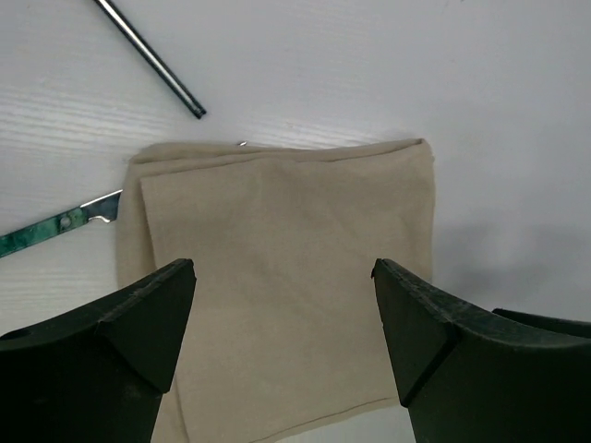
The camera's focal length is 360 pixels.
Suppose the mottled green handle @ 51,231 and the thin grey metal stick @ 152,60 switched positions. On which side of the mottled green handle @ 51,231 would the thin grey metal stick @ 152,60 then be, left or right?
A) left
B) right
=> A
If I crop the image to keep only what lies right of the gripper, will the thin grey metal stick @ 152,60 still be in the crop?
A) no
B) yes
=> A
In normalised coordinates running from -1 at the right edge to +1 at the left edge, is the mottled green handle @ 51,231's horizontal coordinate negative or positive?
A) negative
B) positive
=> B
